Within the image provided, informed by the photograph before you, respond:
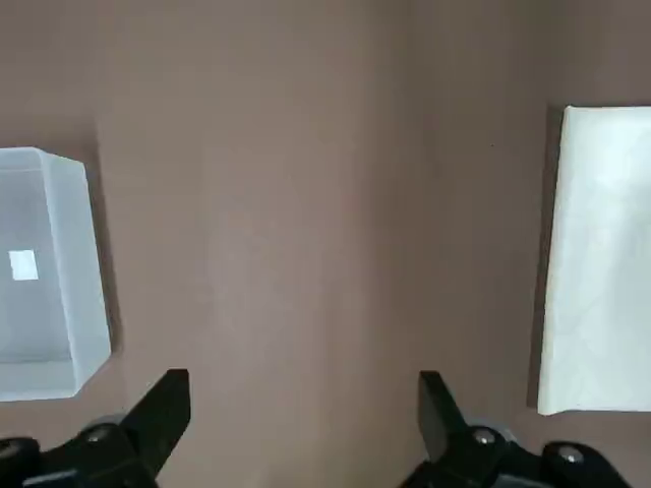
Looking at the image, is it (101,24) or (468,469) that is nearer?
(468,469)

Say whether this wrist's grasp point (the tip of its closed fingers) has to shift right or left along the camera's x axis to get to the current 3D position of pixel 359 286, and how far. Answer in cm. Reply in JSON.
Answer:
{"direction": "right", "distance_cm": 5.8}

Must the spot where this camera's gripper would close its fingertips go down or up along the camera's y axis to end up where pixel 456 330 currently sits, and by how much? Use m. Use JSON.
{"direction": "down", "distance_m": 0.077}

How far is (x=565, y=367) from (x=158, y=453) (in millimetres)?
672

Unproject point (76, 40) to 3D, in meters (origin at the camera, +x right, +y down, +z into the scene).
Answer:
(-0.354, -0.297, 0.553)

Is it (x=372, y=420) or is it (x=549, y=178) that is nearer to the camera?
(x=549, y=178)

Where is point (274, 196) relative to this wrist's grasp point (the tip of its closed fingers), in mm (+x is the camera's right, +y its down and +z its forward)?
(-70, -129, 429)

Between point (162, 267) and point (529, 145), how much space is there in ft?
1.90

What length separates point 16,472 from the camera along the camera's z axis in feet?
0.29

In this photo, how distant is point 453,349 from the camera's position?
62.0 centimetres

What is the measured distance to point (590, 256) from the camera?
59.6 cm

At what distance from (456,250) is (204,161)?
398mm

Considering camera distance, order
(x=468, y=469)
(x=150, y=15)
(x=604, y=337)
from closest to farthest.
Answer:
1. (x=468, y=469)
2. (x=150, y=15)
3. (x=604, y=337)

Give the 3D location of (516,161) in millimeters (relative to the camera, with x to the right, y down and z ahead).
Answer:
(281, -132, 583)

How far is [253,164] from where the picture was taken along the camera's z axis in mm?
579

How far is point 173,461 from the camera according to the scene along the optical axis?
0.64 meters

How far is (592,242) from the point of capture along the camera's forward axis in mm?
593

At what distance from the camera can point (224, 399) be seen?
24.67 inches

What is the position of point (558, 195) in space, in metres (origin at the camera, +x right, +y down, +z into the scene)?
(0.347, -0.081, 0.586)

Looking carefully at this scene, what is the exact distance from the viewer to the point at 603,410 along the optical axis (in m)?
0.63

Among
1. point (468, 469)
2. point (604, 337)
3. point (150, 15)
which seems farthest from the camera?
point (604, 337)

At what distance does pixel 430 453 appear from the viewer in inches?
4.77

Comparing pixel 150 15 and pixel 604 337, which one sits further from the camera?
pixel 604 337

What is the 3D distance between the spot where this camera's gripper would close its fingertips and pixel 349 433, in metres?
0.54

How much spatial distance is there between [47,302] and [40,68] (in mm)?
344

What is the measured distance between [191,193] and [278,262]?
164mm

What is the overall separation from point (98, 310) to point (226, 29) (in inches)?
17.76
